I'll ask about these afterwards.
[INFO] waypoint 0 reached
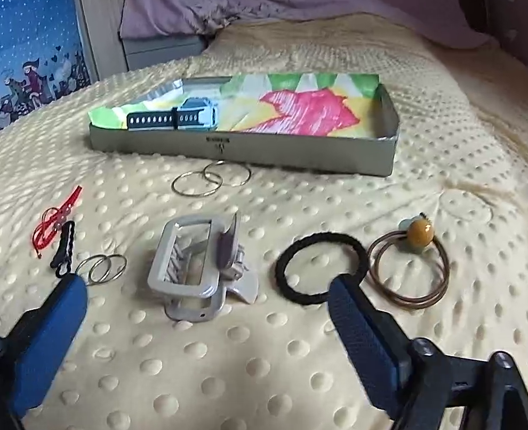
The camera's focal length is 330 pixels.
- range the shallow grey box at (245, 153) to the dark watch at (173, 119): 86 millimeters
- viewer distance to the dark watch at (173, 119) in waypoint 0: 315 millimeters
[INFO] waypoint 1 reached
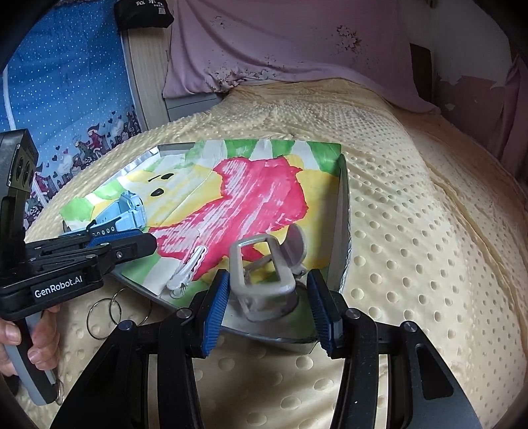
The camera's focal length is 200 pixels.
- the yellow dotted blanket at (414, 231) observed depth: 169 millimeters
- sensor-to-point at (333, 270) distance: 137 millimeters
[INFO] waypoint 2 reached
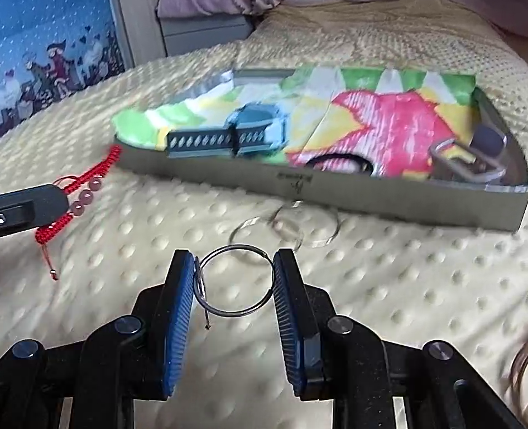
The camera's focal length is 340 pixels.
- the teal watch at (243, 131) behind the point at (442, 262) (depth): 72 millimeters
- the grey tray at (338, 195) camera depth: 225 millimeters
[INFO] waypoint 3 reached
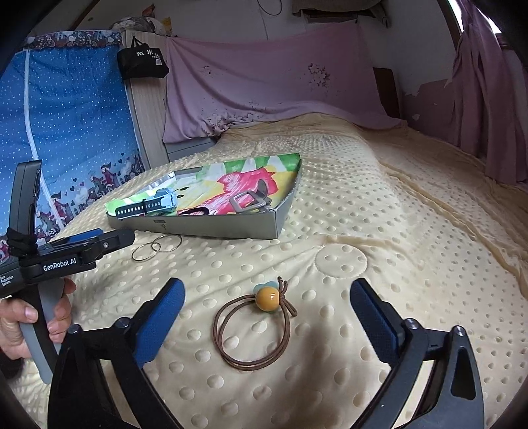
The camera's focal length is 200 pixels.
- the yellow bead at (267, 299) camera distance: 132 millimeters
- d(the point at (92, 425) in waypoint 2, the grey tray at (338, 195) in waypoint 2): 201 millimeters
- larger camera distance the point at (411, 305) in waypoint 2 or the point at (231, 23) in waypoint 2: The point at (231, 23) in waypoint 2
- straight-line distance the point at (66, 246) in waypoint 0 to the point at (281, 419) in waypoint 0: 195 millimeters
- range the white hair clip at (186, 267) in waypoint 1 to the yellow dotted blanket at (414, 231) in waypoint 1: 224 millimeters
